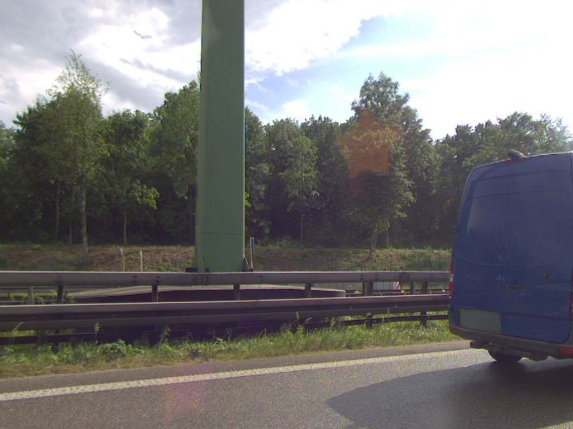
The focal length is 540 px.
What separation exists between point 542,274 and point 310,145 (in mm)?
55679

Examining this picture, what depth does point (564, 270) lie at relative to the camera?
5.41m

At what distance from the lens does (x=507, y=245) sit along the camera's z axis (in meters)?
5.75

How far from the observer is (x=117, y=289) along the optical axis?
7915 millimetres

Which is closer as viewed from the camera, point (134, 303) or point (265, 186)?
point (134, 303)

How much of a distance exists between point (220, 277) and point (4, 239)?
196 feet

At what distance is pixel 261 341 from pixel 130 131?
4665cm

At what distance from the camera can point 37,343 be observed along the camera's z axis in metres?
7.17

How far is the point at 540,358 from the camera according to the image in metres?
5.31

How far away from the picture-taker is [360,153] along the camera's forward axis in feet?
158

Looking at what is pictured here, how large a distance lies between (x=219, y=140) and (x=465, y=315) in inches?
203

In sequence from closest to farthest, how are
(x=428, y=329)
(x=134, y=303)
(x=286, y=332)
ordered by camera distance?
(x=428, y=329) → (x=134, y=303) → (x=286, y=332)

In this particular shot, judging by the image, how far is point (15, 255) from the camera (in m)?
46.8

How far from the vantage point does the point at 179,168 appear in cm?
4407

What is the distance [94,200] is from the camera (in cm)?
5826

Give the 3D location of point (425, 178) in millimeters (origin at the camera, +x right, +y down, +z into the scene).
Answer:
(18067, -4445, 70450)

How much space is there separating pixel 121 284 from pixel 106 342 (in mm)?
1354

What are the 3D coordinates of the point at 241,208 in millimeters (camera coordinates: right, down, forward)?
(-778, -85, 9525)

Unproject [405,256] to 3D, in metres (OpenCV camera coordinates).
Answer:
(11.10, 3.79, 50.03)

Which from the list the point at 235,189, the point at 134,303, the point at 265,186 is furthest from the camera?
the point at 265,186

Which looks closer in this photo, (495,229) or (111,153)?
(495,229)

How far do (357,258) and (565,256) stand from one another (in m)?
43.8

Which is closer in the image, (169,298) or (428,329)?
(428,329)
